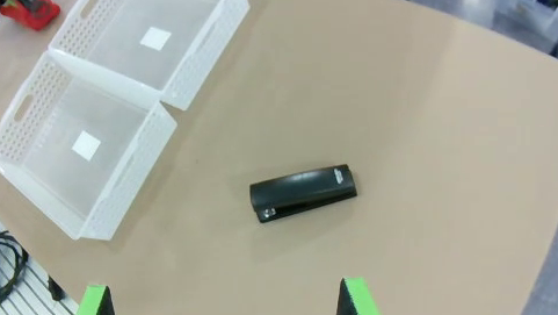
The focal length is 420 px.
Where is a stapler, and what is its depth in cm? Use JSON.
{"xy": [303, 193], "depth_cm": 45.0}
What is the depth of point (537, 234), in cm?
36.6
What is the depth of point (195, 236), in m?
0.528
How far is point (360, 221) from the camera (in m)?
0.454
